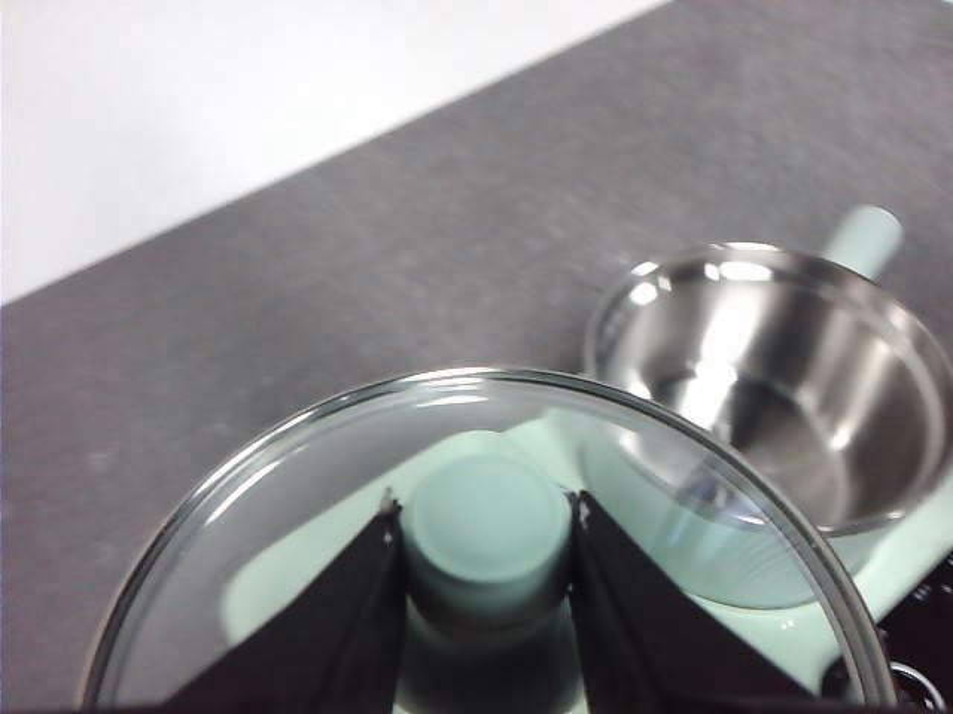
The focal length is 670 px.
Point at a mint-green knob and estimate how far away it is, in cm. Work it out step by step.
Position in the image: (484, 521)
Edges: (485, 455), (485, 626)
Size in the image = 626 − 455 = 171 px
Actual size ≈ 2.9 cm
Depth = focal length × actual size / size in the image = 670 × 2.9 / 171 = 11.4 cm
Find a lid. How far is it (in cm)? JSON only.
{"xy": [276, 512], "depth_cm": 16.8}
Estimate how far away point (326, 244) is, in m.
0.576
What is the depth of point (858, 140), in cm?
61.5
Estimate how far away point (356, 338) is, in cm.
51.0
